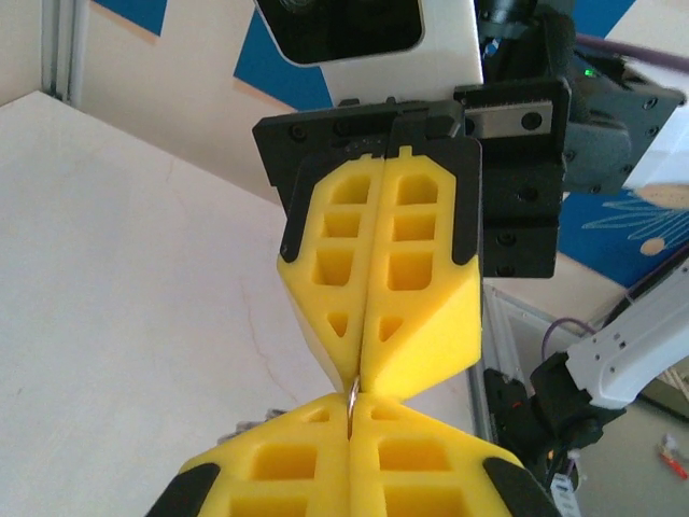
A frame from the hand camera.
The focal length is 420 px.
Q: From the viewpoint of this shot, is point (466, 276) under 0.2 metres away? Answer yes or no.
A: yes
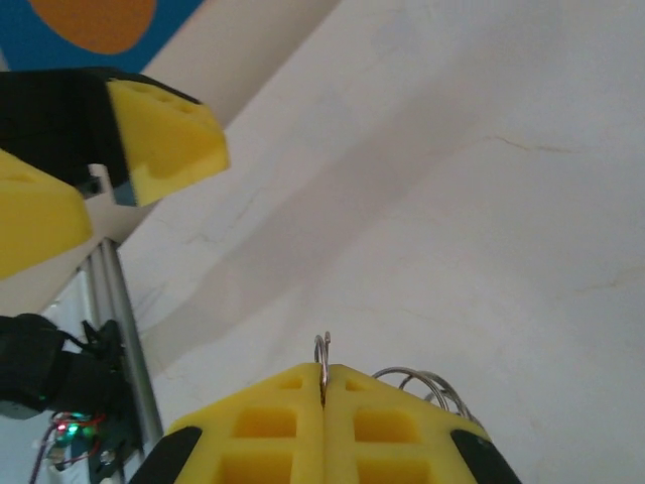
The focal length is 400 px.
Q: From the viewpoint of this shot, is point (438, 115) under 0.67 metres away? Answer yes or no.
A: yes
